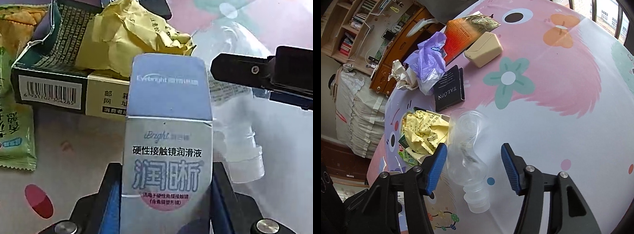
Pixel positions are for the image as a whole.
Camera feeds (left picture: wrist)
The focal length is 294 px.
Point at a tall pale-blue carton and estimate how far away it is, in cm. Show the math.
Pixel: (163, 193)
Endpoints: (121, 187), (209, 191)
Span in the image = sqrt((209 - 121)^2 + (191 - 187)^2) = 88 px
Actual span ≈ 3.3 cm
Distance = focal length * actual span / span in the image = 294 * 3.3 / 88 = 11.0 cm
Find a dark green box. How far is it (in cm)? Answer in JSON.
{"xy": [55, 79], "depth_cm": 17.5}
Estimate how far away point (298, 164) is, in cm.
26.2
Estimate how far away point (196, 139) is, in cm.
11.0
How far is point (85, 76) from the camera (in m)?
0.17
